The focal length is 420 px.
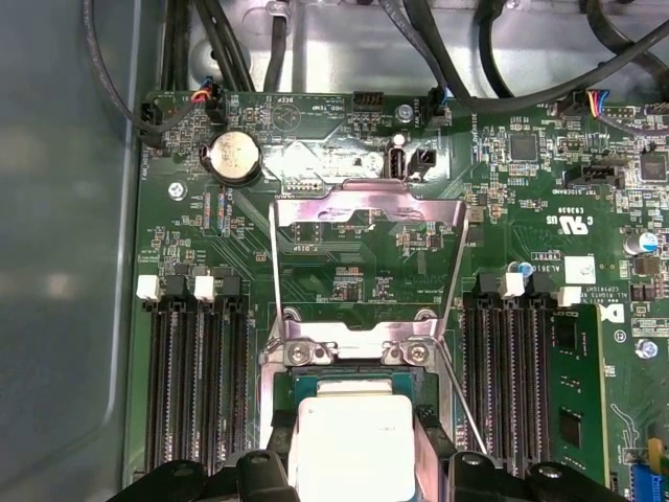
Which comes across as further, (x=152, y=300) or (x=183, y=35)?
(x=183, y=35)

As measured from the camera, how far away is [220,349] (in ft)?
0.533

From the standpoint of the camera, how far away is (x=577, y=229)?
0.175m

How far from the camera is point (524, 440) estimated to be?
16.1cm

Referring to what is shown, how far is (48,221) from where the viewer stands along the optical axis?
119 mm

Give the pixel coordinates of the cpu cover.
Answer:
(366, 207)

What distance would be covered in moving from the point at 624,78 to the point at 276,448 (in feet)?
0.731

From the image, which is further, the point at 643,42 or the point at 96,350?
the point at 643,42

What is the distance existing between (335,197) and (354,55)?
4.20 inches

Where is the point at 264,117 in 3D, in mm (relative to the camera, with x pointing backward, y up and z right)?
(-176, 58, -29)

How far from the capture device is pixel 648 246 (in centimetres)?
16.7

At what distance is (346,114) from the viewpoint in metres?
0.177

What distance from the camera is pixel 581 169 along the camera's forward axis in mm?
168

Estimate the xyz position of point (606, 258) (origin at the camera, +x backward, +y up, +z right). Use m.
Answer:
(-0.175, -0.002, 0.117)

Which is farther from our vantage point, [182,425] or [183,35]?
[183,35]

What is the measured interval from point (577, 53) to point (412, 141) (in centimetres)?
10.0

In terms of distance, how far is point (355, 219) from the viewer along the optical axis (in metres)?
0.172
